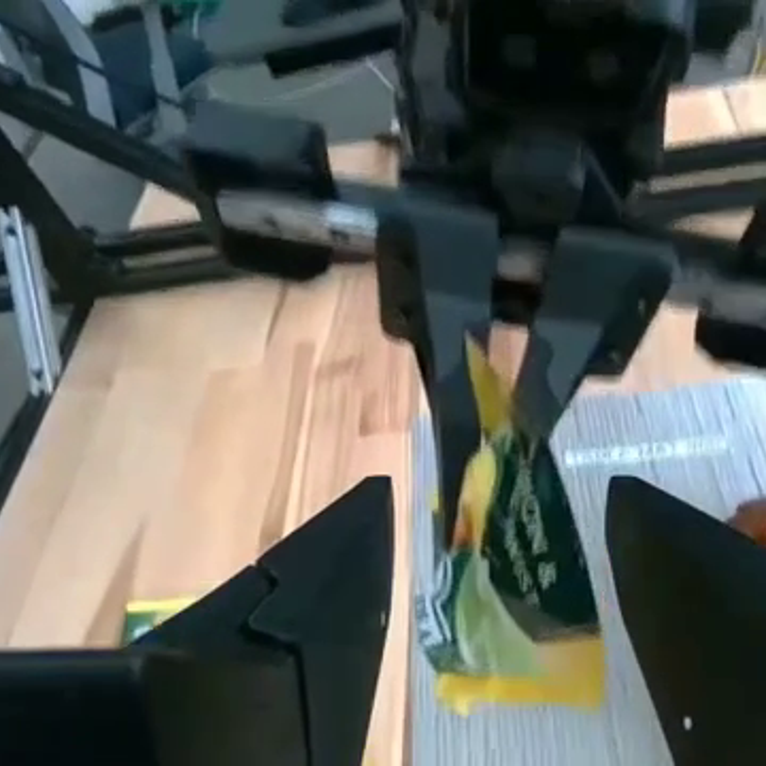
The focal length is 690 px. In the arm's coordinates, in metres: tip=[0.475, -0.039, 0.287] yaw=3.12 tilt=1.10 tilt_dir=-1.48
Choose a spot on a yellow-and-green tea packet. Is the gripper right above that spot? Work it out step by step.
Yellow-and-green tea packet: at (507, 618)
Spot straight below the gripper: (522, 538)
Offset right in the image ≈ -0.005 m
Offset up in the image ≈ -0.008 m
Image right, in the arm's axes = (cos(yaw), sin(yaw)) = (cos(3.12), sin(3.12)) = (-1.000, 0.022)
Image up, in the arm's axes = (-sin(yaw), cos(yaw)) = (-0.022, -1.000)
Move = offset right * image right + offset up * image up = -0.005 * (-1.000, 0.022) + (-0.008) * (-0.022, -1.000) = (0.005, 0.008) m
New position = tip + move = (0.475, -0.039) + (0.005, 0.008) = (0.480, -0.031) m
Distance to move = sqrt(0.005^2 + 0.008^2) = 0.009 m
Lined up (within 0.02 m)? 0.009 < 0.02, so yes
